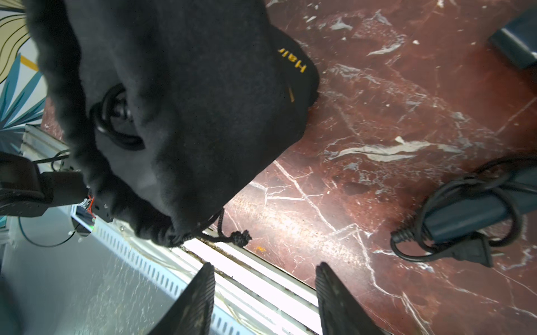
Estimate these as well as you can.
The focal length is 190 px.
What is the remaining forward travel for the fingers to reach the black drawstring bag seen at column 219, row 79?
43 millimeters.
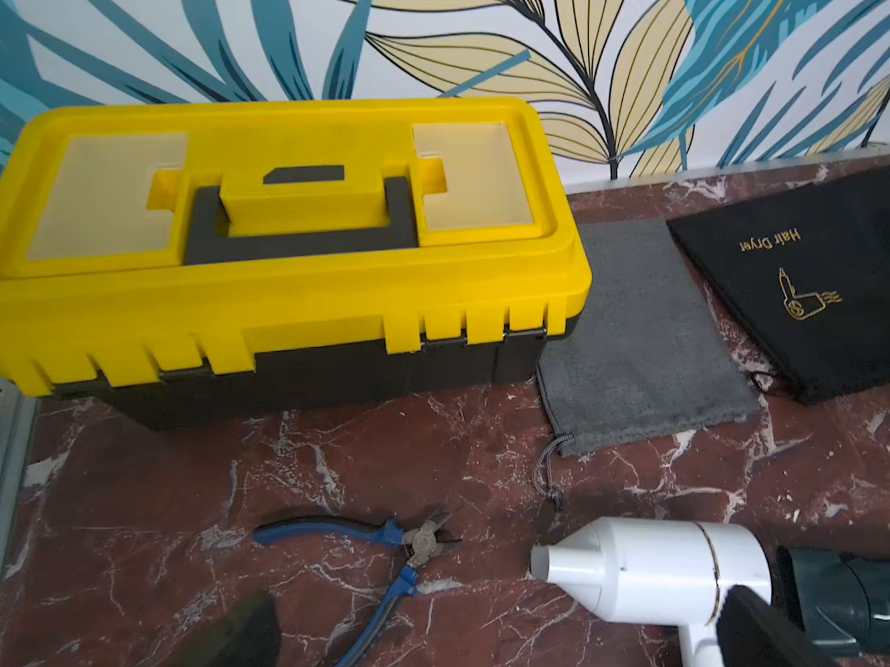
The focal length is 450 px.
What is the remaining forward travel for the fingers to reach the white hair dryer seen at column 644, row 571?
144 millimeters.
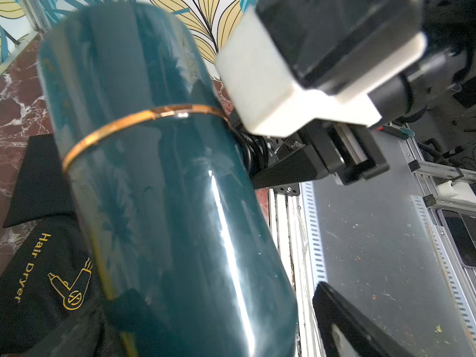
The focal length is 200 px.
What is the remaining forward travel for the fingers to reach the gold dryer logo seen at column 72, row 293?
132 millimeters.
